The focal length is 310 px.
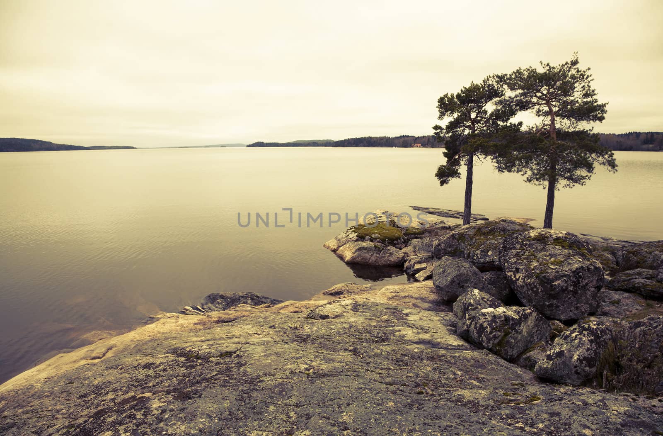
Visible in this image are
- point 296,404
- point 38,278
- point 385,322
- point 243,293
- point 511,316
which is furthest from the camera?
point 38,278

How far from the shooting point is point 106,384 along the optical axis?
7.21m

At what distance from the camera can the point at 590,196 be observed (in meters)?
59.0

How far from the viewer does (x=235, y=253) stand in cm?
2884

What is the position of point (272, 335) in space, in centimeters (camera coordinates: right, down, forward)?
(-195, 392, 1023)

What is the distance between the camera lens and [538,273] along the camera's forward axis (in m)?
11.2

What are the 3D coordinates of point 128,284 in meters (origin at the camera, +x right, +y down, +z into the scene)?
(-14.26, 4.68, 21.58)

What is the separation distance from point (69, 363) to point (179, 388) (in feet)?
26.8

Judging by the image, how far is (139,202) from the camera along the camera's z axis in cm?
5556

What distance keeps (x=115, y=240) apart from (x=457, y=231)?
110 ft

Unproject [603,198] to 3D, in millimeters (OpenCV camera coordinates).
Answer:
(49245, -3531, 55750)

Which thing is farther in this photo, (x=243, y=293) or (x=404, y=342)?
(x=243, y=293)

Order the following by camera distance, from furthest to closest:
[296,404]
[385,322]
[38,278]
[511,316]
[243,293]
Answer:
[38,278], [243,293], [385,322], [511,316], [296,404]

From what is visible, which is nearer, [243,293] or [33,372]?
[33,372]

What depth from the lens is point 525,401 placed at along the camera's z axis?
5770 millimetres

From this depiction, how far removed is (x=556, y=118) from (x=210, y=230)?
3751 cm

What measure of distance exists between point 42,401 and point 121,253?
24.7 m

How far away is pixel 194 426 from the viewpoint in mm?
5180

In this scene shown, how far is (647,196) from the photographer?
55219 mm

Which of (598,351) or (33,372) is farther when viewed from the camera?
(33,372)

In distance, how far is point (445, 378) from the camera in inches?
281

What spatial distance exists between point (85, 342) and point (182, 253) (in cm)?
1419

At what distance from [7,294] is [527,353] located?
28.8 metres
